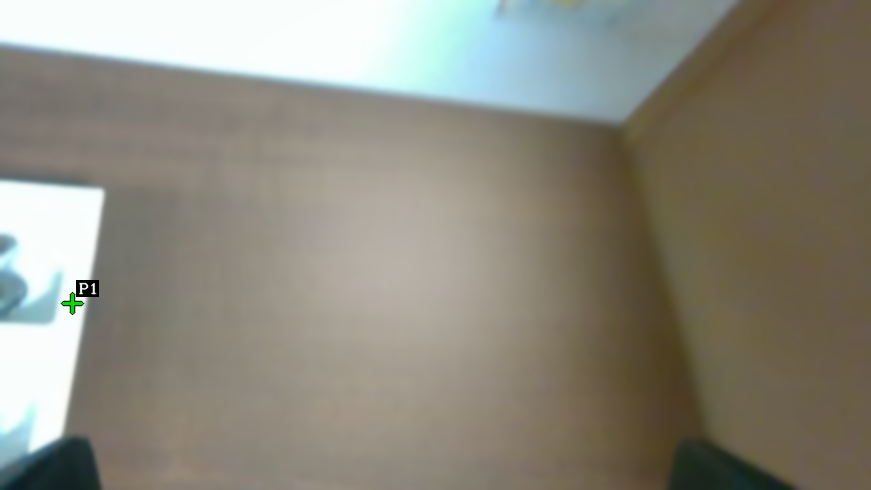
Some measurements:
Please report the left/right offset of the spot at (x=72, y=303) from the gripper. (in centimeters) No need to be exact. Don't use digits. Left by twenty-three centimetres.
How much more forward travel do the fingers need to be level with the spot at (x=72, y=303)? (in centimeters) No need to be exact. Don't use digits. Thirty-two centimetres.
